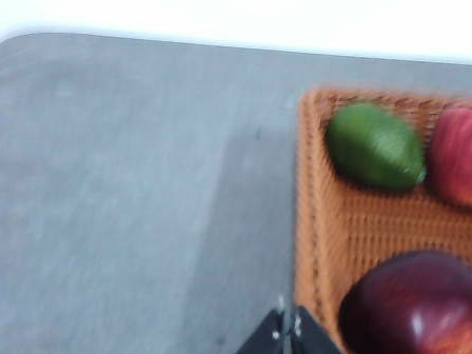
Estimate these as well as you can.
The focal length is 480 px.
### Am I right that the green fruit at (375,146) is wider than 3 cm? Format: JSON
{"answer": true}

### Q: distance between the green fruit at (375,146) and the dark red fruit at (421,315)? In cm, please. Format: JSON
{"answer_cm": 17.3}

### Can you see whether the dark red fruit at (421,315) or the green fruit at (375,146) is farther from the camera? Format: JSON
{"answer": "green fruit"}

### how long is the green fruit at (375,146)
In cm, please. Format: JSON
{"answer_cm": 8.1}

